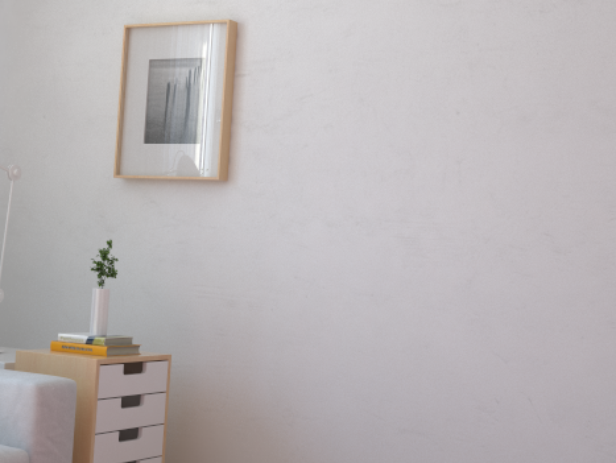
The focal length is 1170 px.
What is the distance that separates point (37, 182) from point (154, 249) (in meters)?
0.58

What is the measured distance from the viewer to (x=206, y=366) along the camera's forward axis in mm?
3824

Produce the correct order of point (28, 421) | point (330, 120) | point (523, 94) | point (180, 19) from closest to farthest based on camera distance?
point (28, 421) < point (523, 94) < point (330, 120) < point (180, 19)

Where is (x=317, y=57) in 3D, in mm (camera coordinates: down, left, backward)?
(-550, -30, -3680)

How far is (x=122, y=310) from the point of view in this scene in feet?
13.1

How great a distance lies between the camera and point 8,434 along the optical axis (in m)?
3.10

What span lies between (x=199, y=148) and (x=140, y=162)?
244 millimetres

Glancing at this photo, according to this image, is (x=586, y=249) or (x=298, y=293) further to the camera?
(x=298, y=293)

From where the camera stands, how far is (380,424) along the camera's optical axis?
138 inches

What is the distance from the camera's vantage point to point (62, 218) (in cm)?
416

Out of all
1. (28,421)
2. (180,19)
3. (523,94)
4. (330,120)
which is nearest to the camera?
(28,421)

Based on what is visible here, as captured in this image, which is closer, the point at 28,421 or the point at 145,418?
the point at 28,421

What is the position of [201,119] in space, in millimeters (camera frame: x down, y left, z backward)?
(-367, 348, -3834)

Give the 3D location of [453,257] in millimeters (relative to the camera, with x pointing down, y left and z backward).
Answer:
(77, -426, -3414)

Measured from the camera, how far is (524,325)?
330 centimetres

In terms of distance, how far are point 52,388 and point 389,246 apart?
3.50ft

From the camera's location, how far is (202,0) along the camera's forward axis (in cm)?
391

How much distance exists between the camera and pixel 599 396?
3180 mm

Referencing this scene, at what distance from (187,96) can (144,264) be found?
585 mm

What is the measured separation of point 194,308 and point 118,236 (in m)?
0.40

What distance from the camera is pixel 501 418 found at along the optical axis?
3315 mm

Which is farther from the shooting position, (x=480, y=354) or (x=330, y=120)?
(x=330, y=120)

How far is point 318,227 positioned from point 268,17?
28.0 inches
